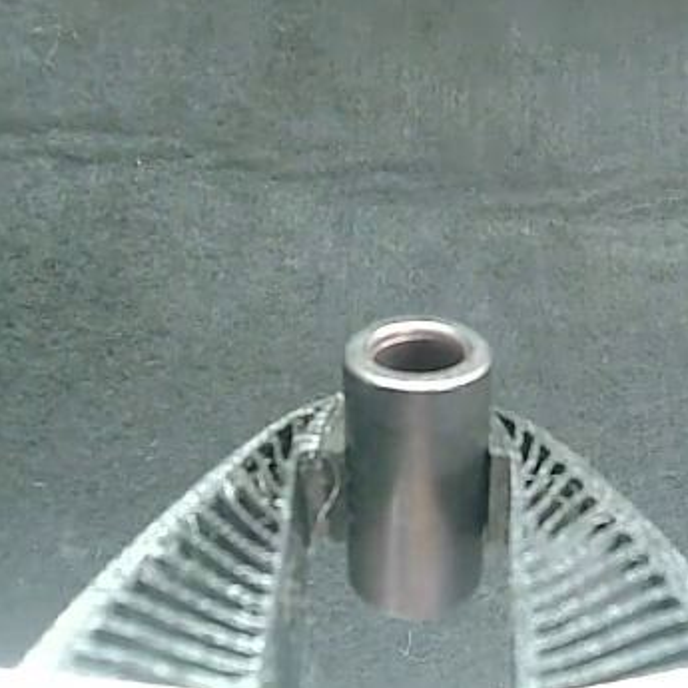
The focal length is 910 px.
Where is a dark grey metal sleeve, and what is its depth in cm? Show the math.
Location: (417, 481)
Edge pixels: (414, 320), (414, 621)
Apparent size = 621 - 320 = 301 px
True size ~ 4.2 cm
Depth = focal length * true size / apparent size = 910 * 4.2 / 301 = 12.7 cm
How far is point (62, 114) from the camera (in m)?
0.238
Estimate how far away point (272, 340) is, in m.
0.233
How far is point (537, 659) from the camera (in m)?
0.086
